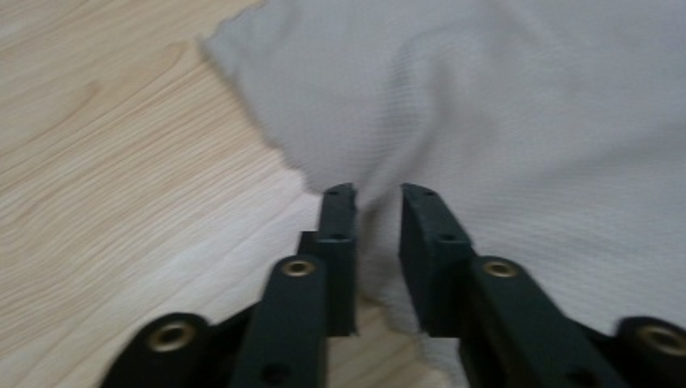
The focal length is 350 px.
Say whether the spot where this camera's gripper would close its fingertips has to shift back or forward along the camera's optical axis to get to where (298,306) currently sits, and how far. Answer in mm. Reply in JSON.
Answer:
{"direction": "back", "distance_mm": 54}

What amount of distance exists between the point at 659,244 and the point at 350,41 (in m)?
0.140

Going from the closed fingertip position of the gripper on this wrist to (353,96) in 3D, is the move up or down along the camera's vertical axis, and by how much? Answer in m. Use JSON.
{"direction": "up", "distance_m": 0.048}

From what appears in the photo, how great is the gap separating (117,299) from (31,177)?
0.223 feet

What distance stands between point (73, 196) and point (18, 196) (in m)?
0.023

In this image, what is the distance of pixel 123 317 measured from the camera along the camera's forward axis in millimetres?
118

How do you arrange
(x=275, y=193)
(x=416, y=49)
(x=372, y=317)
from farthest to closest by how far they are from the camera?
(x=416, y=49), (x=275, y=193), (x=372, y=317)

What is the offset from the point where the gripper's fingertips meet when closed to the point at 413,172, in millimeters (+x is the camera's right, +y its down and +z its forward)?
(16, -16, 17)

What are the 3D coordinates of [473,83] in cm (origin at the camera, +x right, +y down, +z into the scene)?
(5.4, -4.6, 14.6)

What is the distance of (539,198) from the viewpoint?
12.6 centimetres

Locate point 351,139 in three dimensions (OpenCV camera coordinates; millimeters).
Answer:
(3, -22, 139)

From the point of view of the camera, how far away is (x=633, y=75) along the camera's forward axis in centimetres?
14.2

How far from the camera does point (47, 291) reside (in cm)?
12.3

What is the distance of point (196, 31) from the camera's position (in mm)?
166

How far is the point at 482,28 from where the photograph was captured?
157mm

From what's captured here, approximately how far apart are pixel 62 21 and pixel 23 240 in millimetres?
113

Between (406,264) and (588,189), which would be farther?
(588,189)

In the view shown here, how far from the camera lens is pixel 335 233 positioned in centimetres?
7.8

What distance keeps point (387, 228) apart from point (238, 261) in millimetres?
54

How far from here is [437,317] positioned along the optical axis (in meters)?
0.076

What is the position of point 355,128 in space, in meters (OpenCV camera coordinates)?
(0.005, -0.026, 0.141)

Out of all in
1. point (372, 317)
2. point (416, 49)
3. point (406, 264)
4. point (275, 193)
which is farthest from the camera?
point (416, 49)

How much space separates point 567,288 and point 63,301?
0.162 metres

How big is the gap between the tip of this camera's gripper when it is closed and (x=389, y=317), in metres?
0.032

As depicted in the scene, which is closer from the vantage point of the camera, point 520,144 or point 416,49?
point 520,144

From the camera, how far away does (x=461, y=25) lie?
158 mm

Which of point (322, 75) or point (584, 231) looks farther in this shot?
point (322, 75)
